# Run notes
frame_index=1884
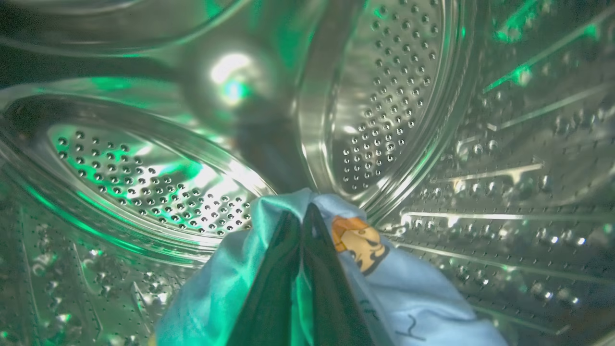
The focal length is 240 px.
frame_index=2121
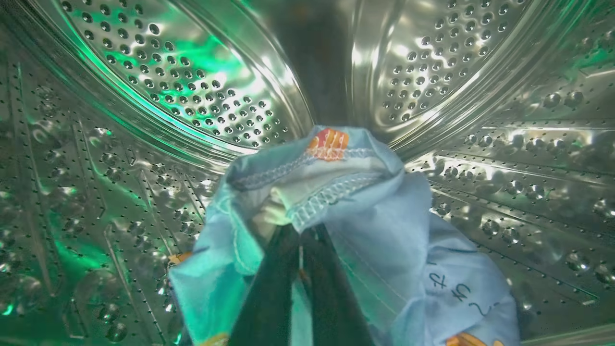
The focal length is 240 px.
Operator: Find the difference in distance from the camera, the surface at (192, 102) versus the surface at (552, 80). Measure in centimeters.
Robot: My estimate is 8.1 cm.
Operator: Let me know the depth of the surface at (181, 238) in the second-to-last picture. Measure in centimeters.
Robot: Close to 32.2 cm.
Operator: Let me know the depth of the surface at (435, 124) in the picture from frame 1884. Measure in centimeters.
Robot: Approximately 27.6 cm.
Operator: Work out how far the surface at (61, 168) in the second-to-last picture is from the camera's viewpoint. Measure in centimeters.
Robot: Around 25.3 cm.
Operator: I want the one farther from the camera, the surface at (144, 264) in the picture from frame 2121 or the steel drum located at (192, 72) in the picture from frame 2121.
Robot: That's the steel drum located at (192, 72) in the picture from frame 2121.
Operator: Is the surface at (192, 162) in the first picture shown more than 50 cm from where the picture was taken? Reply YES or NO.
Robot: NO
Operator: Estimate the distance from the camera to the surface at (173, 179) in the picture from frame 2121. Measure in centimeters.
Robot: 28.7 cm or so.
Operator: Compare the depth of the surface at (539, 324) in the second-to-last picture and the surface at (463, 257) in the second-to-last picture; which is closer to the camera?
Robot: Going with the surface at (539, 324) in the second-to-last picture.
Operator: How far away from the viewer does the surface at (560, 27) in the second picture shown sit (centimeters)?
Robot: It's roughly 19.4 cm from the lens.
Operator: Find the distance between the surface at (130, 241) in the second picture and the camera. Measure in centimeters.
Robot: About 22.0 cm from the camera.
